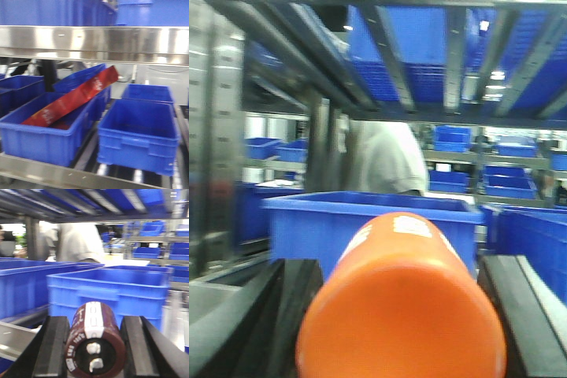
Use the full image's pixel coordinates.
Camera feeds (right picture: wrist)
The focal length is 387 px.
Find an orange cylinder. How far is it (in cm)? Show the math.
Pixel: (403, 308)
Opposite edges: (316, 294), (485, 294)
Apparent size = 485 - 316 = 169 px
True size ~ 3.8 cm
Depth = focal length * true size / apparent size = 387 * 3.8 / 169 = 8.7 cm
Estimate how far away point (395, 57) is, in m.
0.86
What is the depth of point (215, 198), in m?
0.71
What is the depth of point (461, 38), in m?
0.77
